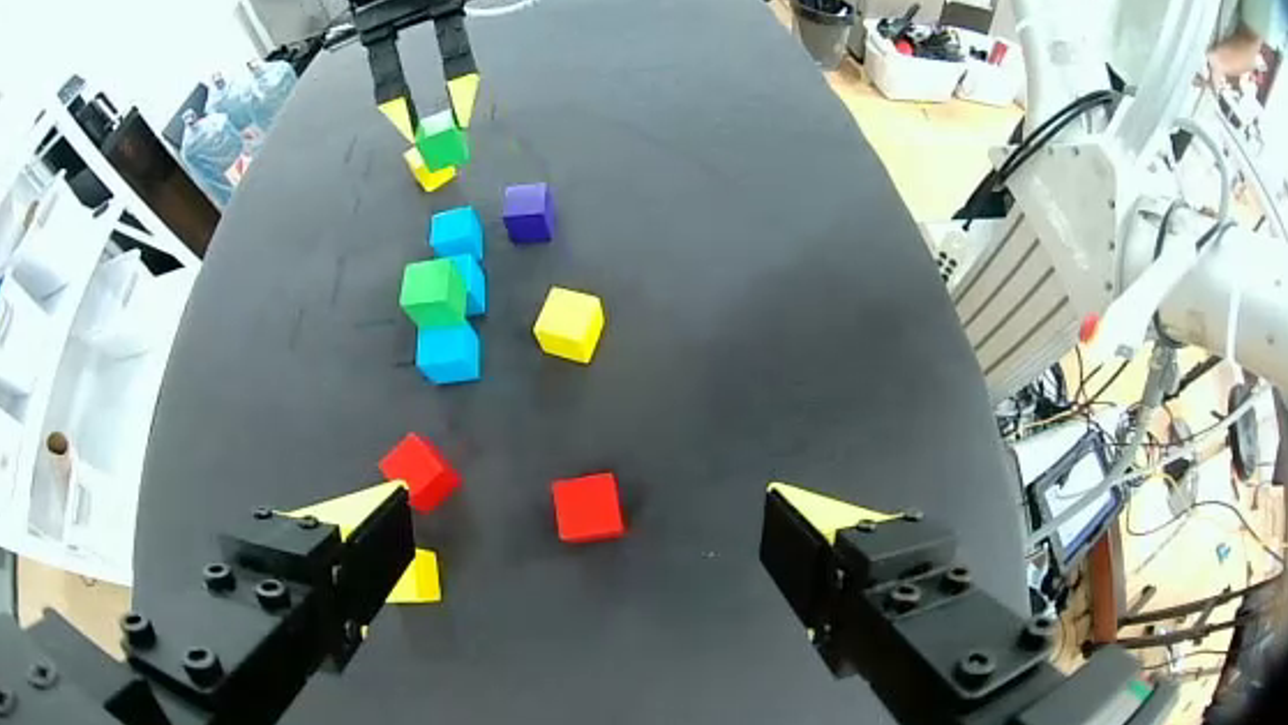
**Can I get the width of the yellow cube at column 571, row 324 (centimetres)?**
3.6 cm.

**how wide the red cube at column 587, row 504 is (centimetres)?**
3.1 cm.

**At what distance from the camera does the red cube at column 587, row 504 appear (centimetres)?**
22.5 cm.

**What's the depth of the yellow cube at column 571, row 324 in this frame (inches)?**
10.9 in.

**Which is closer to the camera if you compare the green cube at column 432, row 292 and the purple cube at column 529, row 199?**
The green cube.

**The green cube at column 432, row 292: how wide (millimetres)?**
38 mm.

